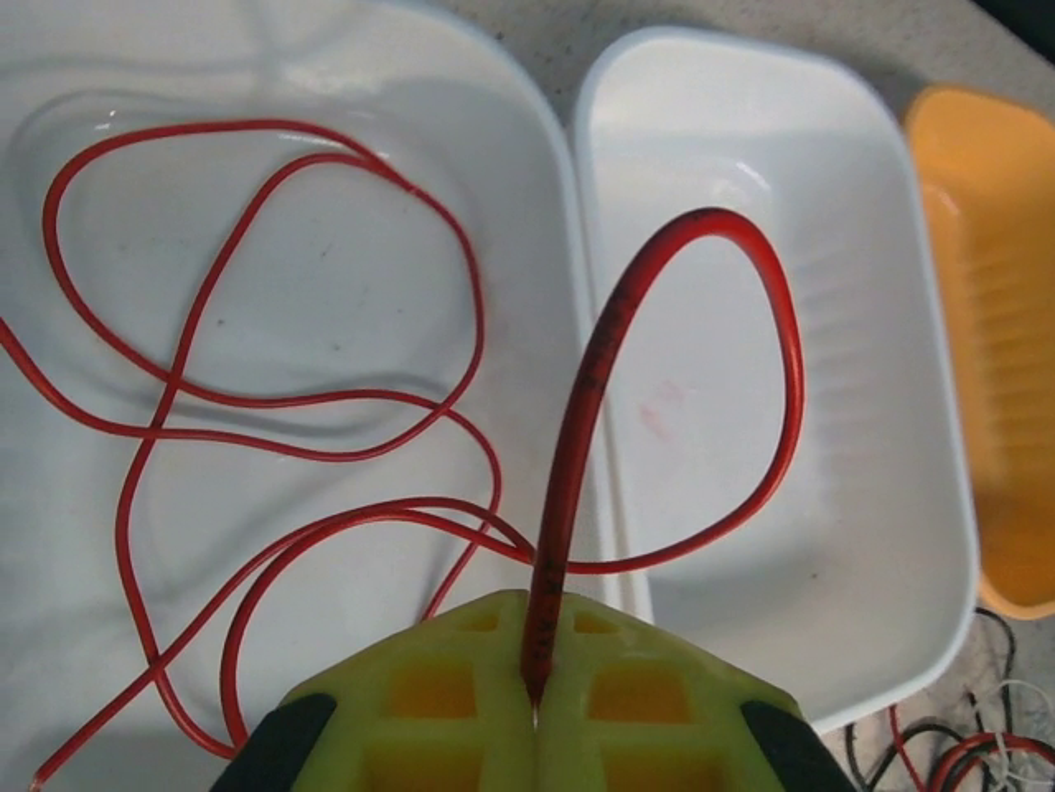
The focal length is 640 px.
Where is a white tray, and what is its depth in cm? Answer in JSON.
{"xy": [869, 512], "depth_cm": 28.6}
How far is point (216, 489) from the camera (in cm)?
19.7
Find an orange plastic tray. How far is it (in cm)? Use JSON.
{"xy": [983, 149], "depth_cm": 34.7}
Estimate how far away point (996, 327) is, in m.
0.378
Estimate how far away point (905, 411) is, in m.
0.272
